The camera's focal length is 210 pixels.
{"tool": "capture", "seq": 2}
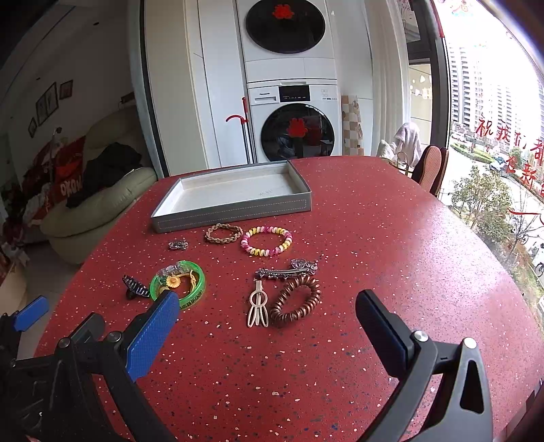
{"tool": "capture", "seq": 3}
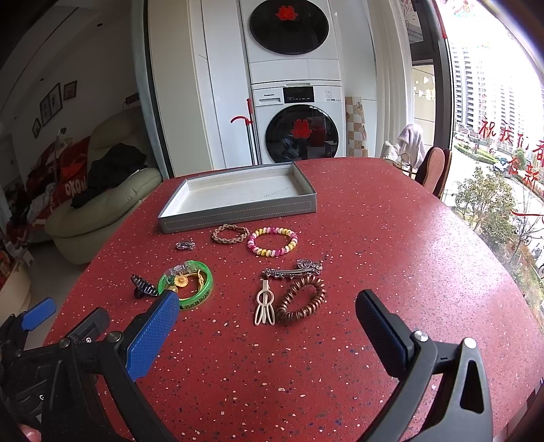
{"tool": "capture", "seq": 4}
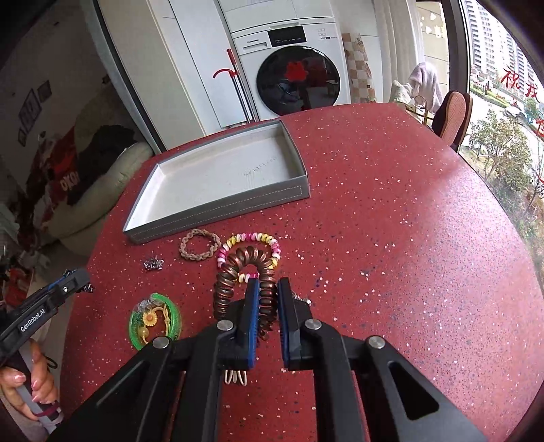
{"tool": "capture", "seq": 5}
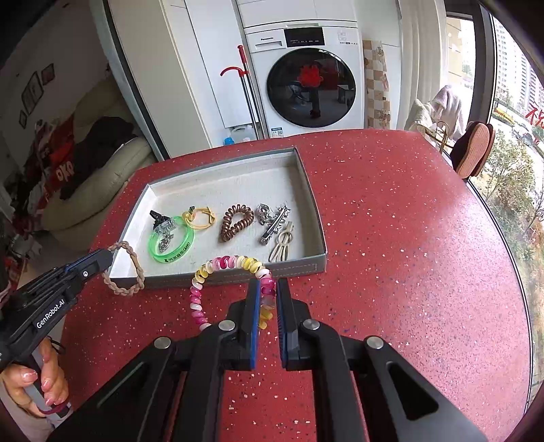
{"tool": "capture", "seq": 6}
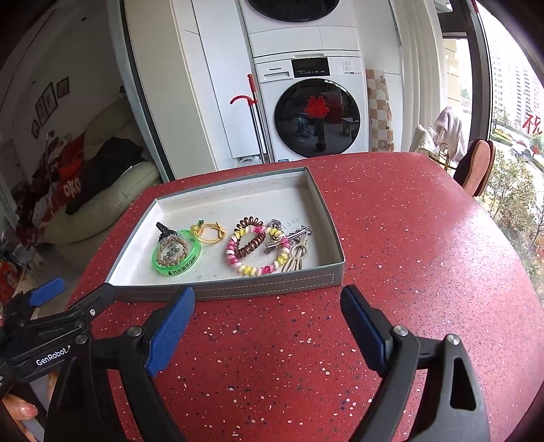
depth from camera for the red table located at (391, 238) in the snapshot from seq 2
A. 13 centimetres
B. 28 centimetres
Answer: B
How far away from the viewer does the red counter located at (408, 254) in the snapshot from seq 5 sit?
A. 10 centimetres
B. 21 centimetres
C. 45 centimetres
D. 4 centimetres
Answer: B
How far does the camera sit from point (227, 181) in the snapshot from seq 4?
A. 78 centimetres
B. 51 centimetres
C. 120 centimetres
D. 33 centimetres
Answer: D
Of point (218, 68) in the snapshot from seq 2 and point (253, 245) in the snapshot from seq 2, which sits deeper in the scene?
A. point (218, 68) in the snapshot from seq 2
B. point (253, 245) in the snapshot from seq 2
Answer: A
